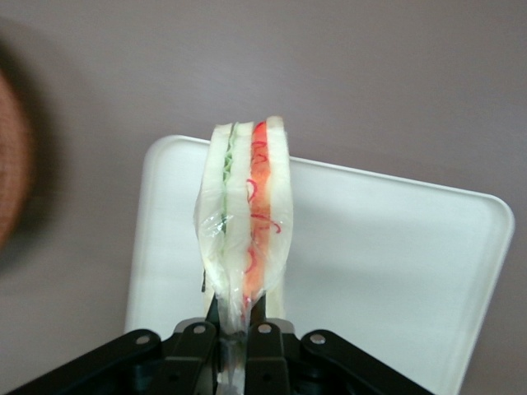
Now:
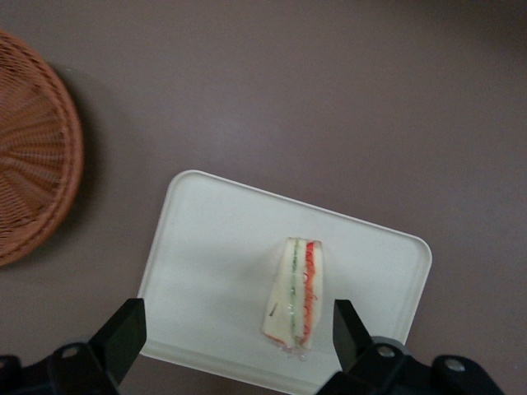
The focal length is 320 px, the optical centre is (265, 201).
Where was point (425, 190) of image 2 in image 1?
[500, 127]
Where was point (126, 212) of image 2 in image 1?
[100, 201]
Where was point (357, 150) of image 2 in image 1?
[398, 80]
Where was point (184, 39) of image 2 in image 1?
out of view
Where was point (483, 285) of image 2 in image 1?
out of view
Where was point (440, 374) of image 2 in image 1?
on the gripper
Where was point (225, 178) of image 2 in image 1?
hidden
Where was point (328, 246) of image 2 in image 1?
[366, 218]
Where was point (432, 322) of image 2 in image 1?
[514, 304]
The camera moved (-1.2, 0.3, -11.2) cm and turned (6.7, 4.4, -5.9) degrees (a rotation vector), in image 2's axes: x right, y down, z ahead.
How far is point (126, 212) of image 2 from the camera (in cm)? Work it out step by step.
Match in image 1: (100, 201)
Lens distortion: small
With the camera's turn undone = (100, 201) rotated by (-6.7, -4.4, 5.9) degrees = (66, 220)
Parallax in x = 66 - 126 = -60 px
Pixels from centre = 66 - 265 = -199 px
Depth = (focal length * move right - pixels from centre * move ahead) / parallax = (320 * (-1.2) - (-199) * (-11.2)) / (-60) = (-384 - 2228.8) / (-60) = -2612.8 / (-60) = 43.5 cm
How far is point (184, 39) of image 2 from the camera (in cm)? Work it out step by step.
Match in image 1: out of view, so can't triangulate
Depth: about 43.0 cm
